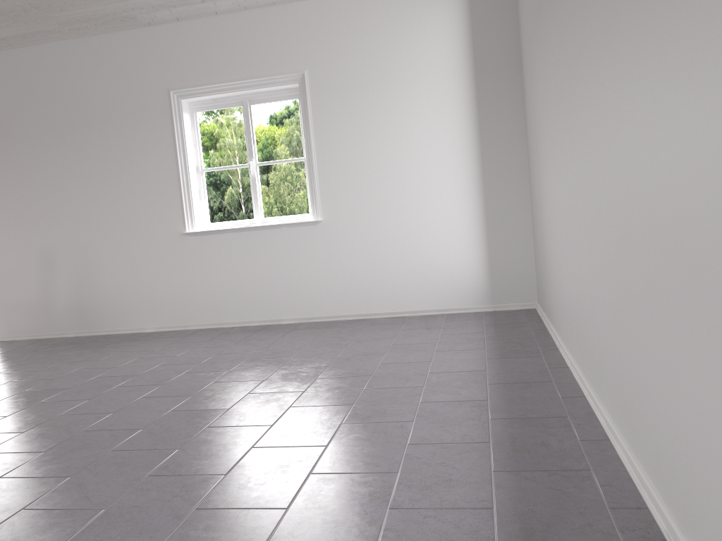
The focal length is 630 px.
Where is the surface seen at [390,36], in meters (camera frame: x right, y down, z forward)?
(0.24, -1.87, 4.99)

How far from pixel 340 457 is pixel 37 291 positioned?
4.63 meters

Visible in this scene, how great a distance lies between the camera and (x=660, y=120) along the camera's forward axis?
1.38 metres

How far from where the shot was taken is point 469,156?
4.97 meters

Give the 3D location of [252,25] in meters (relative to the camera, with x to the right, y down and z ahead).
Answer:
(-0.90, -2.03, 5.18)

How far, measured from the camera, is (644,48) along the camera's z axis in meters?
1.46

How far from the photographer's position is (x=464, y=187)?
16.4 ft

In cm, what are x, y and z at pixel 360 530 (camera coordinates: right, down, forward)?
(0, 71, 171)

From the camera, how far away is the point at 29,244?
5773 mm

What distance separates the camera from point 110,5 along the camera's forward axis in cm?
517

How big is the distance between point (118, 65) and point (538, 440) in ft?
15.9

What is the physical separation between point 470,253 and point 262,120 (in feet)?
7.04

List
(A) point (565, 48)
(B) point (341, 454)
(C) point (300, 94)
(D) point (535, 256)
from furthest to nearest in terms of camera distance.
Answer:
1. (C) point (300, 94)
2. (D) point (535, 256)
3. (A) point (565, 48)
4. (B) point (341, 454)

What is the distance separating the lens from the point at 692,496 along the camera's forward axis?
1.36 meters

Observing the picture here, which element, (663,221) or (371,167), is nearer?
(663,221)

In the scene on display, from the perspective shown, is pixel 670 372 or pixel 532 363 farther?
pixel 532 363

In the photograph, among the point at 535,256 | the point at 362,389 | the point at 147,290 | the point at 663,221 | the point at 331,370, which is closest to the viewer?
the point at 663,221

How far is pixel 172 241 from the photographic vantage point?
5507 mm

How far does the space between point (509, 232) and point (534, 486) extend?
130 inches

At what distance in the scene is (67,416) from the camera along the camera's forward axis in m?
3.11

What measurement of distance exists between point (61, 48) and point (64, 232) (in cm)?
163

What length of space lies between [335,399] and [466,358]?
36.3 inches

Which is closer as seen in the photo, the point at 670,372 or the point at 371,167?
the point at 670,372
